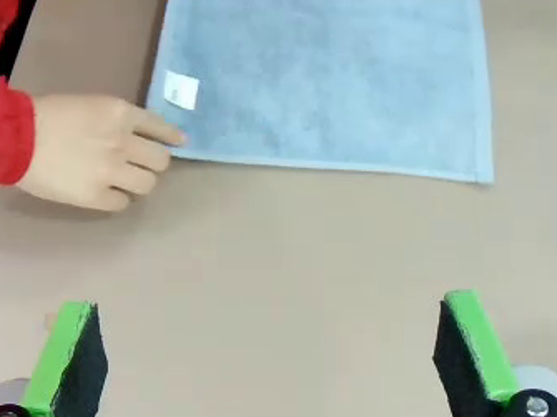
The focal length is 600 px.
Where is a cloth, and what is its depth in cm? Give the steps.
Pixel: (325, 35)
Endpoints: (163, 23), (485, 52)
Size in the image = sqrt((485 - 163)^2 + (52 - 23)^2) = 323 px
True size: about 33.8 cm
Distance = focal length * true size / size in the image = 600 * 33.8 / 323 = 62.8 cm
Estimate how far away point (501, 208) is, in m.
0.54
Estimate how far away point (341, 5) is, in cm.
62.5
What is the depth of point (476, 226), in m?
0.54
